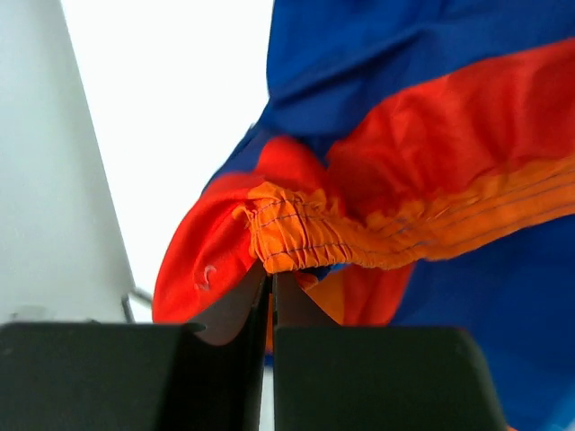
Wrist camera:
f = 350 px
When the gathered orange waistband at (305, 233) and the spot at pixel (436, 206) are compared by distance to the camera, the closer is the gathered orange waistband at (305, 233).
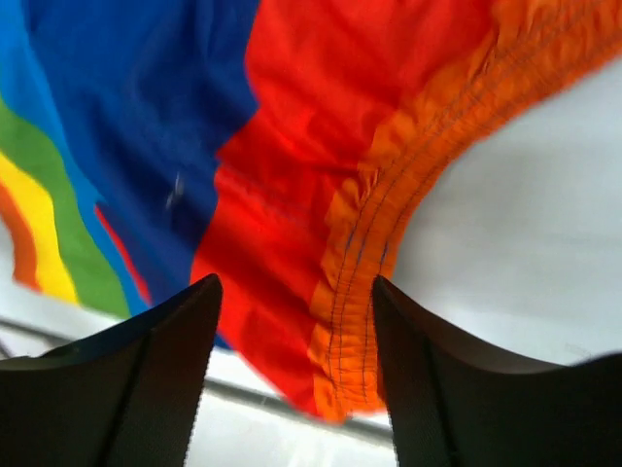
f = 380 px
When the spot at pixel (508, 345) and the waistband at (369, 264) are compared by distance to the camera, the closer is the waistband at (369, 264).
